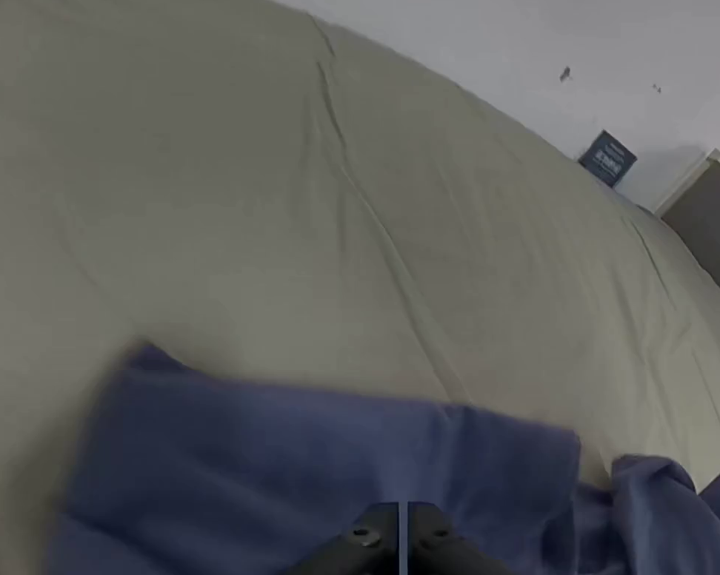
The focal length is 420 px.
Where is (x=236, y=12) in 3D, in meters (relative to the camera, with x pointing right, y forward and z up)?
(-0.194, 0.538, 0.414)

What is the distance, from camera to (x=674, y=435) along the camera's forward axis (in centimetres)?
31.2

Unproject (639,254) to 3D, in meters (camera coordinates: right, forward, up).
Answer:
(0.508, 0.658, 0.071)

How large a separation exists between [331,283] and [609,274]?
42.3cm

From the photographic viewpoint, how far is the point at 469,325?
267 mm

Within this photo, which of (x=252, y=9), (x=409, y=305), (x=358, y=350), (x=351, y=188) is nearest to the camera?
(x=358, y=350)

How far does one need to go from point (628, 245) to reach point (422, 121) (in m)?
0.449

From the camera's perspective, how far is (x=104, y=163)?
214mm

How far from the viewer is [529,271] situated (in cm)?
36.4

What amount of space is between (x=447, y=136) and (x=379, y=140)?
6.41 inches

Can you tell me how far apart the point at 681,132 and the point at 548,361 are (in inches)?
50.23

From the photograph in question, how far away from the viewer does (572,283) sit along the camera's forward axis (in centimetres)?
40.0

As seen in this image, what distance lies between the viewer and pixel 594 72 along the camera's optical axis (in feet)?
3.129

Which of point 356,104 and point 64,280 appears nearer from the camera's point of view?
point 64,280

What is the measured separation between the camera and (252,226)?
235 mm

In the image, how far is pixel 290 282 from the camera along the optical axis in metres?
0.220

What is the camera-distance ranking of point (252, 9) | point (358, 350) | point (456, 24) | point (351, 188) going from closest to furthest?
point (358, 350)
point (351, 188)
point (252, 9)
point (456, 24)

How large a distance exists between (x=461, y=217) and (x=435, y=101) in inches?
15.04

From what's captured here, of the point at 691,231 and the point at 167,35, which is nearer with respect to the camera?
the point at 167,35

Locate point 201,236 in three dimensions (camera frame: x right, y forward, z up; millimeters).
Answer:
(-84, 212, 28)

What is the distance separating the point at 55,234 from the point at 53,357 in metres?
0.068

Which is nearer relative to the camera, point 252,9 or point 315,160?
point 315,160

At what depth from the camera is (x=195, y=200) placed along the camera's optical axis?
0.747 feet
